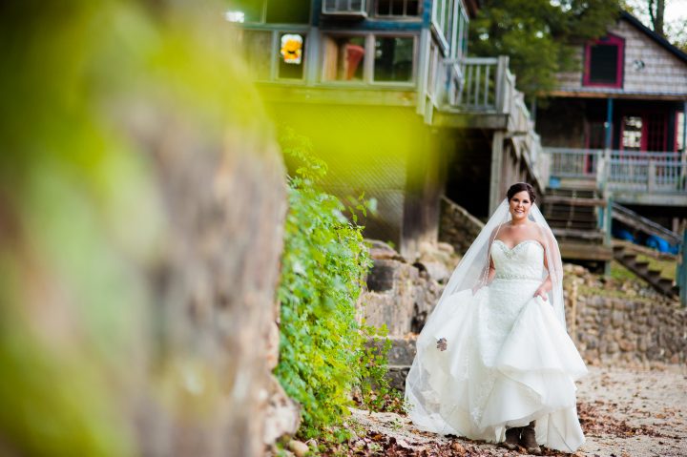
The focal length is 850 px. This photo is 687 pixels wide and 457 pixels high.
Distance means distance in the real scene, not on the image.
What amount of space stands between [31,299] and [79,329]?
0.32ft

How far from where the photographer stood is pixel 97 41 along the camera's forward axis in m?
1.52

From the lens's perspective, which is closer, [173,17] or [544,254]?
[173,17]

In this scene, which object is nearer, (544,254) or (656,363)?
(544,254)

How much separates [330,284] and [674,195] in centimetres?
2201

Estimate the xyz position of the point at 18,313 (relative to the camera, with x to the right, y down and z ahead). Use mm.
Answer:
(-493, 129, 1295)

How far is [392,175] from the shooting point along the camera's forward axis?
15.1 meters

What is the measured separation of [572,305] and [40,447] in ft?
51.9

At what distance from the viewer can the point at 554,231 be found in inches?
803

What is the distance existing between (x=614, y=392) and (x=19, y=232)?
38.2 ft

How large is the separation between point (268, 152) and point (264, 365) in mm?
1029

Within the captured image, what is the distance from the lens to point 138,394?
160 cm

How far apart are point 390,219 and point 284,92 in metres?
2.89

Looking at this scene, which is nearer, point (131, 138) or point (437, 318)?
point (131, 138)

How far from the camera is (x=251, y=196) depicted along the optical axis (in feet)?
7.51

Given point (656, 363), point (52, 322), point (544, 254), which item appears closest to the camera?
point (52, 322)

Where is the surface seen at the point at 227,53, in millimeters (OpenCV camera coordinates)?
(-294, -442, 2162)

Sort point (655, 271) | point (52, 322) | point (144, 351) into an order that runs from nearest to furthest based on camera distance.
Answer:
point (52, 322)
point (144, 351)
point (655, 271)

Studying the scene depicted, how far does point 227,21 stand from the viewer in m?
1.95

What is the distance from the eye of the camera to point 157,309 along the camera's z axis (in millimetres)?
1668

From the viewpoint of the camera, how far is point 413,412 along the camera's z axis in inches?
275

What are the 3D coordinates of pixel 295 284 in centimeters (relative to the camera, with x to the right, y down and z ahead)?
(-23, 27, 402)

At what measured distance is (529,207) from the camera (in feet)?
23.0
